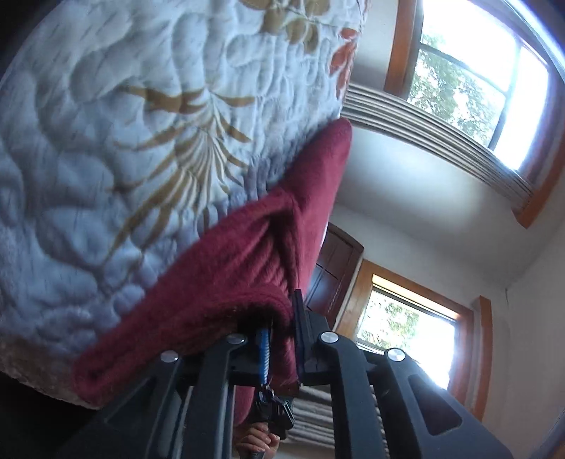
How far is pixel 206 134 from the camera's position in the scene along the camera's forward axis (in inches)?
3.28

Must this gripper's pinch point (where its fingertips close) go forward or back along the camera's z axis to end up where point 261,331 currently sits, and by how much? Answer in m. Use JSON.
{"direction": "back", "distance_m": 0.047}

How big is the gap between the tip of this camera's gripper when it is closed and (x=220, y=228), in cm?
5.6

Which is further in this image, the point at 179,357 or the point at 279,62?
the point at 279,62

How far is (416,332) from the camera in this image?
149.0 cm

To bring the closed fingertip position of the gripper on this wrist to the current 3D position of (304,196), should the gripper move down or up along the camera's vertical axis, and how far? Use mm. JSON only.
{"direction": "up", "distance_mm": 67}

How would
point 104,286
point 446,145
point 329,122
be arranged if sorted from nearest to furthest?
point 104,286 < point 329,122 < point 446,145

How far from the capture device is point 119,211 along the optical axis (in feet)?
0.20

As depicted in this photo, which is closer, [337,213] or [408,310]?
[408,310]

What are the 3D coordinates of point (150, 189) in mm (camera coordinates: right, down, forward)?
(-51, -19, 70)

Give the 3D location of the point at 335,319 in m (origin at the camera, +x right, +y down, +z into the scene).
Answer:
(0.362, 0.556, 1.392)

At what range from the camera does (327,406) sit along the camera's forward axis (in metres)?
0.92

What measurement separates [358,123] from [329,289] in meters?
1.32

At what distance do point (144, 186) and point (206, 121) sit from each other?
0.126ft

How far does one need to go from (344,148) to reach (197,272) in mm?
205

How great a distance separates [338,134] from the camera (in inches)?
8.29

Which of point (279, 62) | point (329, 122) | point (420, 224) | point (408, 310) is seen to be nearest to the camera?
point (279, 62)

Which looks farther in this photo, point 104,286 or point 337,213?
point 337,213

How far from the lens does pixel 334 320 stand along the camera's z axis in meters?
1.38

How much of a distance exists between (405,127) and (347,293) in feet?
4.51

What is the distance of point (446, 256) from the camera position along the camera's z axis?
194.5 cm

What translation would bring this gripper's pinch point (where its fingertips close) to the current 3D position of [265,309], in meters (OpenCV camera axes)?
(-0.007, -0.004, -0.042)

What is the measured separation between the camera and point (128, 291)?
0.240ft

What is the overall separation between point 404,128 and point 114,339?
73.21 inches

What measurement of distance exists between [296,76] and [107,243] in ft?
0.49

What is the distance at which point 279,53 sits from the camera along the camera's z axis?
0.293ft

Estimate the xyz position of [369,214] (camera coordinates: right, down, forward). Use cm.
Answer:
(92.4, -25.3, 216.6)
